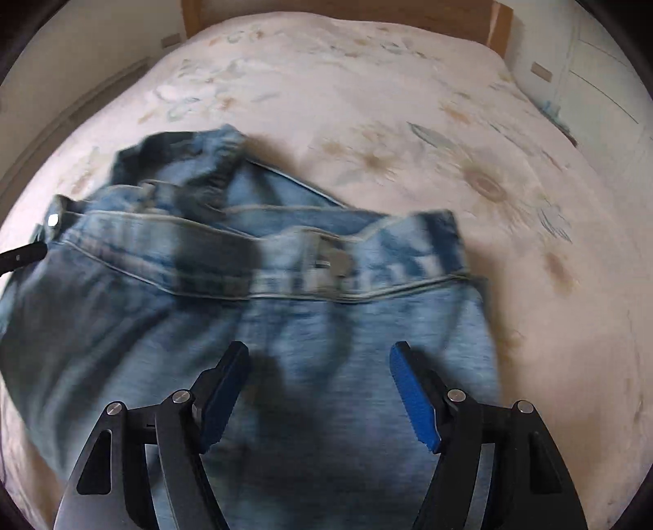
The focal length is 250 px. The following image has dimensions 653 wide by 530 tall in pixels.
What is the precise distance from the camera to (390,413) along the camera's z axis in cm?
10.3

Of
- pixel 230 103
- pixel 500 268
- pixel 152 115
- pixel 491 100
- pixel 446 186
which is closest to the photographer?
pixel 500 268

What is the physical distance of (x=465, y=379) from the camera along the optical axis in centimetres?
10.1

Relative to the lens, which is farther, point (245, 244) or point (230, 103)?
point (230, 103)

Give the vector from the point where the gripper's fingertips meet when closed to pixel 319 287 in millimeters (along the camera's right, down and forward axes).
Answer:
(-2, -32, 9)

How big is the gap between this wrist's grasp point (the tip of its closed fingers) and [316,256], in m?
0.051

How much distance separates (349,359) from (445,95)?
0.503m

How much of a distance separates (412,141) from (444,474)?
0.283 metres

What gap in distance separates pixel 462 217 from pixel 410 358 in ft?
0.457

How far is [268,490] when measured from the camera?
3.13 inches

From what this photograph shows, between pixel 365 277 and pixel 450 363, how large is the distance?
6.5 centimetres

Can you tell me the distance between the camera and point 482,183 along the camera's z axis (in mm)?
202

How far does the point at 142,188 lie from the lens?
154mm

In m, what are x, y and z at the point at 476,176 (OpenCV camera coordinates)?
(0.159, -0.105, 0.208)

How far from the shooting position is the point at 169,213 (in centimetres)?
14.6

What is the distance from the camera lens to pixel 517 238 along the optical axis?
16.9 centimetres

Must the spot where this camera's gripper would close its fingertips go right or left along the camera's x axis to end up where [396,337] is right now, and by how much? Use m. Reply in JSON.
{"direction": "right", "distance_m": 0.037}

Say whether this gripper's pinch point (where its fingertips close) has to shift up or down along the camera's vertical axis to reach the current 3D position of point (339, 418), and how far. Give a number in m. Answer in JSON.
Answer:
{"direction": "down", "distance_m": 0.028}

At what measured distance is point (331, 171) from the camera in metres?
0.204

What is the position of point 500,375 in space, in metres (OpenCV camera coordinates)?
(0.110, 0.059, 0.118)

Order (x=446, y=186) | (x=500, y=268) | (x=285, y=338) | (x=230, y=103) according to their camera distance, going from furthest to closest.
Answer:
(x=230, y=103)
(x=446, y=186)
(x=500, y=268)
(x=285, y=338)

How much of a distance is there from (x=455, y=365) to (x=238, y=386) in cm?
10.1

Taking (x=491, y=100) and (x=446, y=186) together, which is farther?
(x=491, y=100)

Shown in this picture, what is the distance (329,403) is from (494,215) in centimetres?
20.1

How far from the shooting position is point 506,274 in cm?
15.2

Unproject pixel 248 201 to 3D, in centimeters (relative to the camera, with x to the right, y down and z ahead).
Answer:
(-5.5, -5.8, 17.8)

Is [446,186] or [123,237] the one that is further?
[446,186]
